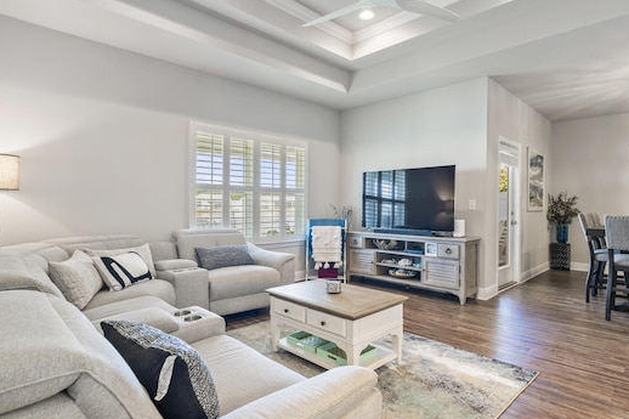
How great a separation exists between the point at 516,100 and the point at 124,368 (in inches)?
235

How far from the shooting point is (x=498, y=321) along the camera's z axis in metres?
3.60

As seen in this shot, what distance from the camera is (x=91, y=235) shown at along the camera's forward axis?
12.1 feet

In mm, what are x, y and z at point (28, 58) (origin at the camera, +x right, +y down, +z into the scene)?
(-2656, -1402, 3350)

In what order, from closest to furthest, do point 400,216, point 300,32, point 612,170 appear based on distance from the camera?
point 300,32
point 400,216
point 612,170

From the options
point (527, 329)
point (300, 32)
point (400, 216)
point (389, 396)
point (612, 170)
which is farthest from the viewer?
point (612, 170)

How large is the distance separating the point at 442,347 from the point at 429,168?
2492 millimetres

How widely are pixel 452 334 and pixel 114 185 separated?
12.3ft

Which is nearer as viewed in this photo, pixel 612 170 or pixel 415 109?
pixel 415 109

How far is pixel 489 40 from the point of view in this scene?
3635 mm

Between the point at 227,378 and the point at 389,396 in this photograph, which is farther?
the point at 389,396

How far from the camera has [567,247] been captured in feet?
21.1

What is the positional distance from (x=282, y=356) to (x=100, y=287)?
1.54 m

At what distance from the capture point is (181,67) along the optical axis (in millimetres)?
4291

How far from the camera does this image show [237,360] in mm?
1716

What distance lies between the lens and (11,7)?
310 cm

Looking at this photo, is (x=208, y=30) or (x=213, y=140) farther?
(x=213, y=140)

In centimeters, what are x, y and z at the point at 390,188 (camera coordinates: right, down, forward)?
(111, -30, 508)

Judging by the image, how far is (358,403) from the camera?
3.69ft

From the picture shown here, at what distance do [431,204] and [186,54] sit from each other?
3.46 m

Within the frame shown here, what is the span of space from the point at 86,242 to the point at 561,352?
4.29 meters

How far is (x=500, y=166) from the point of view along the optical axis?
5082 mm

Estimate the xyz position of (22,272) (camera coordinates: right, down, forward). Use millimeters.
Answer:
(-1249, 271, 1543)
